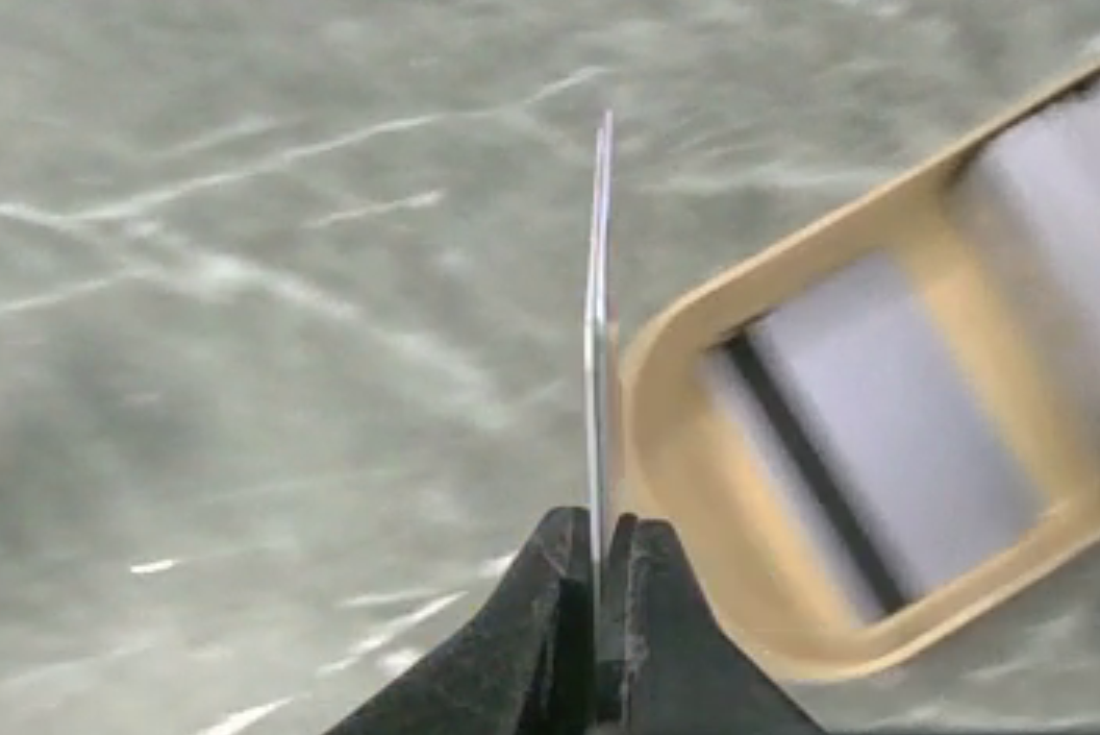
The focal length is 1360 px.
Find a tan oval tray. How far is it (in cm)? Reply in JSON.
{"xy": [695, 473], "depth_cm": 36.8}
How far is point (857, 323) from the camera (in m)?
0.374
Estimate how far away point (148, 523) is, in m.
0.376
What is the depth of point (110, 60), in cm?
39.3
